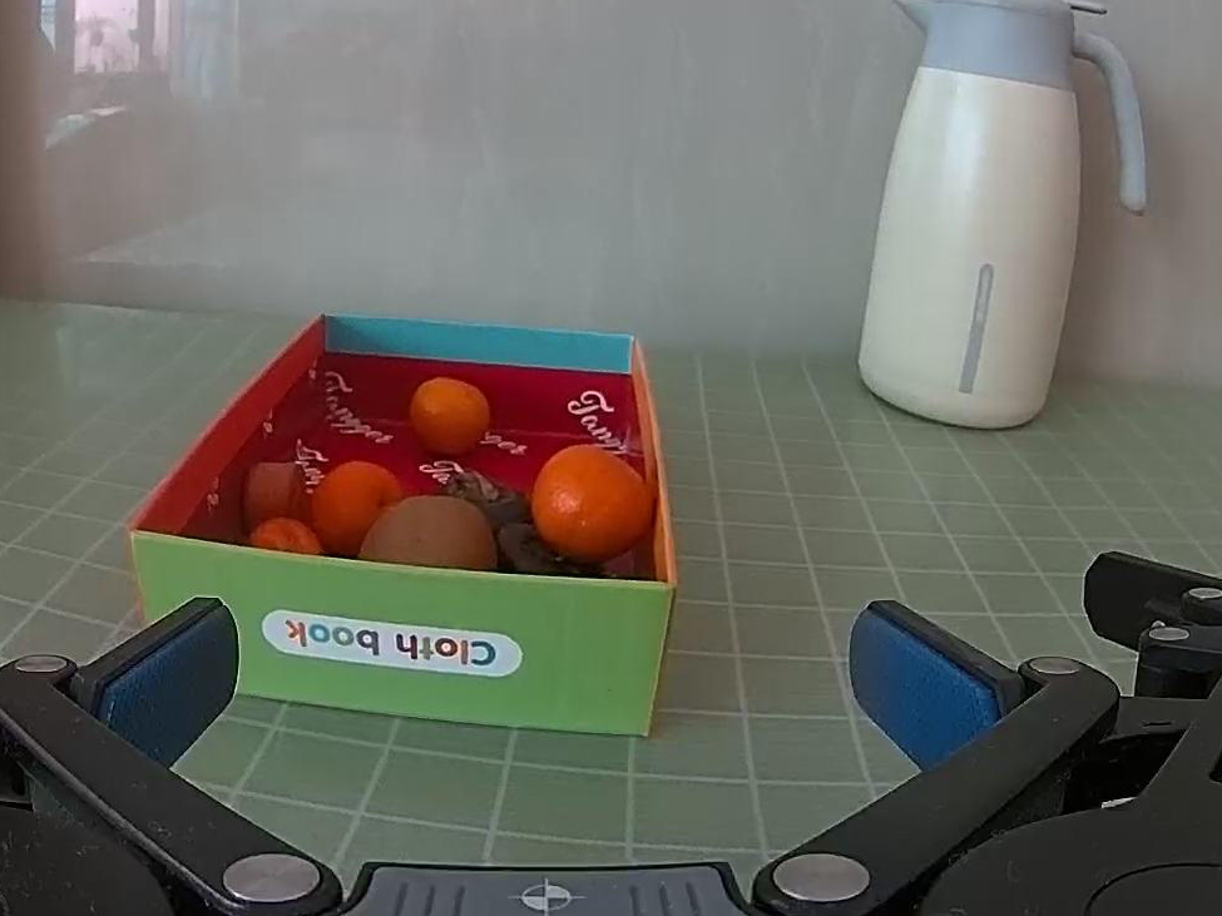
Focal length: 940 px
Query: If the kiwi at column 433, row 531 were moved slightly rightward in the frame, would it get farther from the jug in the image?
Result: No.
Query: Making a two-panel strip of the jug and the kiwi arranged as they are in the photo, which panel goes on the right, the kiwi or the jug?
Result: The jug.
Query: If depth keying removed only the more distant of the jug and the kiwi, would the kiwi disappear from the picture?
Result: No.
